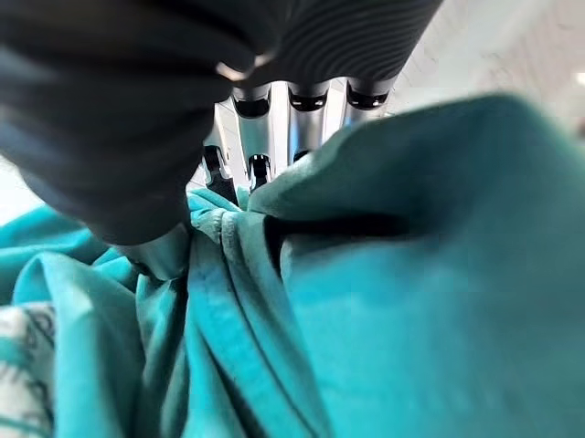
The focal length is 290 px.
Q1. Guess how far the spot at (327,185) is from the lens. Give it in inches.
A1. around 3.3 inches

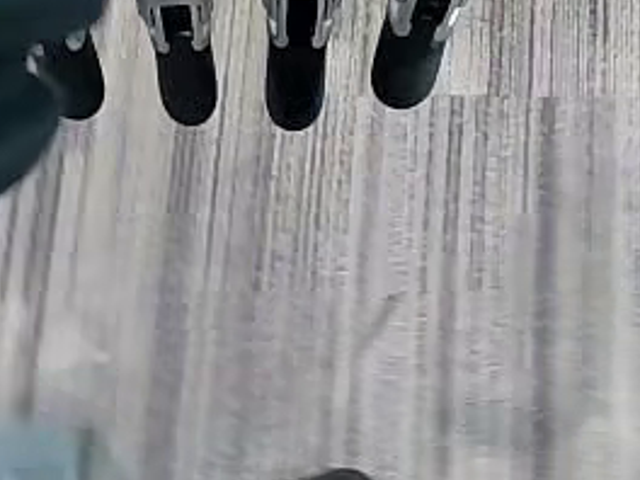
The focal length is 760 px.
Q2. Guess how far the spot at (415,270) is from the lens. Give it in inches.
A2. around 22.2 inches

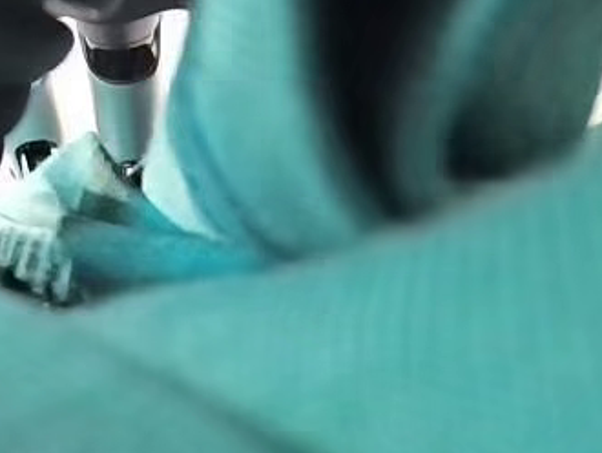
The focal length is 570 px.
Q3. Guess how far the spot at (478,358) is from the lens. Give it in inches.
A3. around 3.0 inches

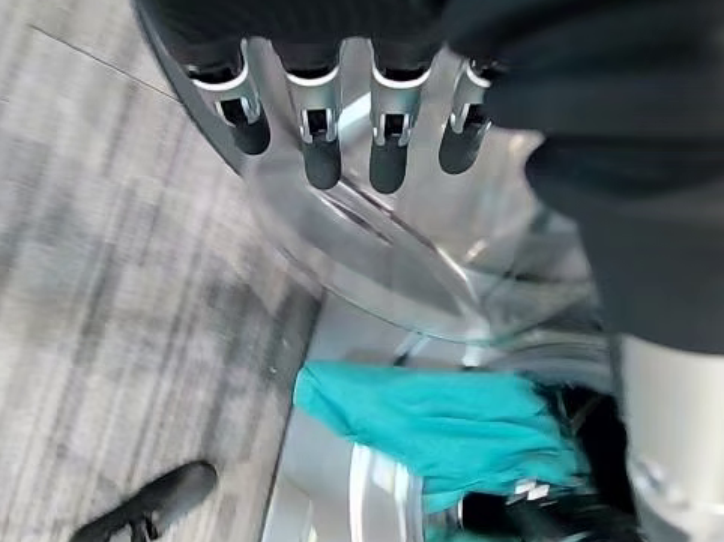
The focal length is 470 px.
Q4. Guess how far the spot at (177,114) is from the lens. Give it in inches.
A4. around 22.5 inches

